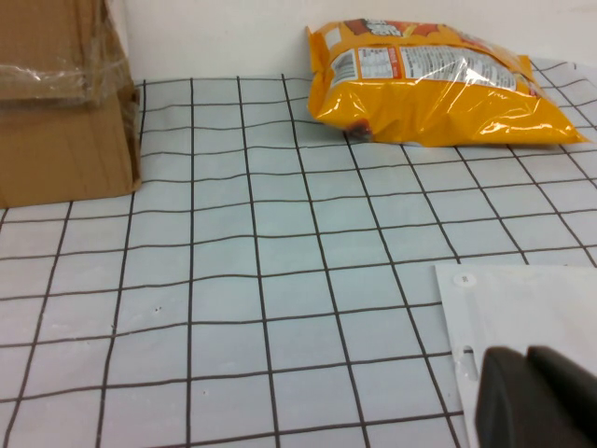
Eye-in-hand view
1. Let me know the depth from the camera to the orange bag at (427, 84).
Looks like 48.5 cm.
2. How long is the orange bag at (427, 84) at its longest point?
close to 21.2 cm
